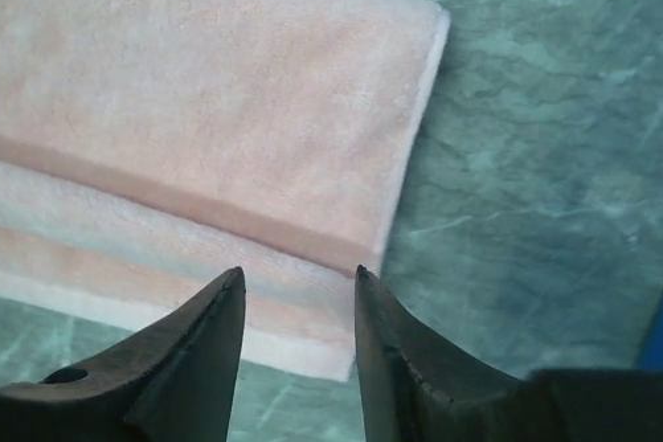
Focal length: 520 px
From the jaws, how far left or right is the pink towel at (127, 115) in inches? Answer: Left 3 inches
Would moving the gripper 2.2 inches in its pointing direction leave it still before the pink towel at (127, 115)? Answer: Yep
